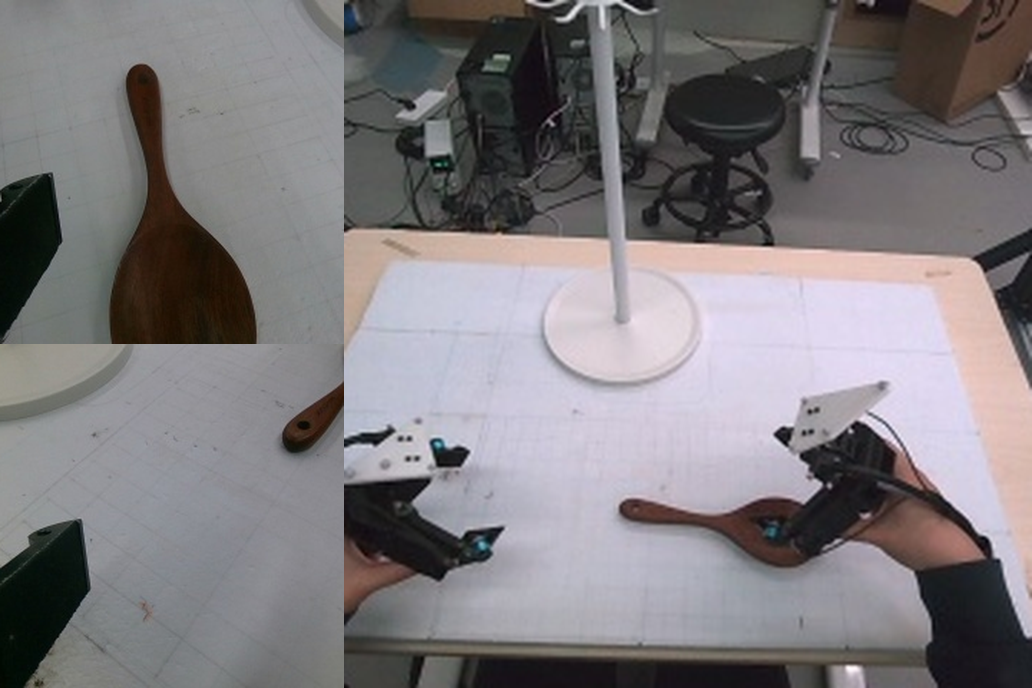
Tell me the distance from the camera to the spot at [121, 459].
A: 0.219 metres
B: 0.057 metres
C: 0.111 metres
A

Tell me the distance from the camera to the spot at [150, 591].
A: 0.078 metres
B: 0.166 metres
B

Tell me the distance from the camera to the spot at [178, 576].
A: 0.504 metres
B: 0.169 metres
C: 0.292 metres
B

